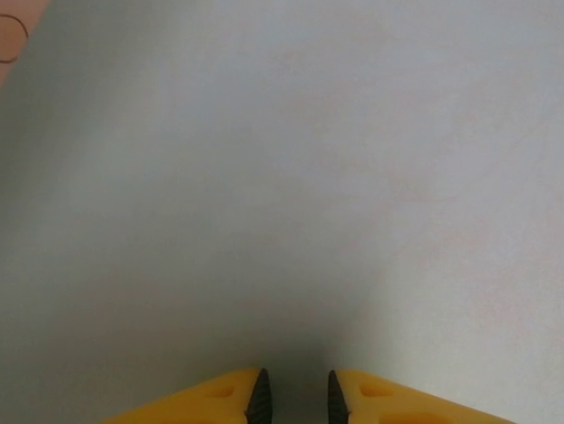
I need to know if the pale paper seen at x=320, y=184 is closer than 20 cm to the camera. yes
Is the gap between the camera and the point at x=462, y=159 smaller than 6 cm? no
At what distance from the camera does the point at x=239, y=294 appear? approx. 9.1 cm
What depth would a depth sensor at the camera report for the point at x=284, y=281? approx. 9.2 cm
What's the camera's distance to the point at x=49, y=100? approx. 8.7 cm
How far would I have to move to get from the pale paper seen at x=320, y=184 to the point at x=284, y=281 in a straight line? approx. 2.2 cm
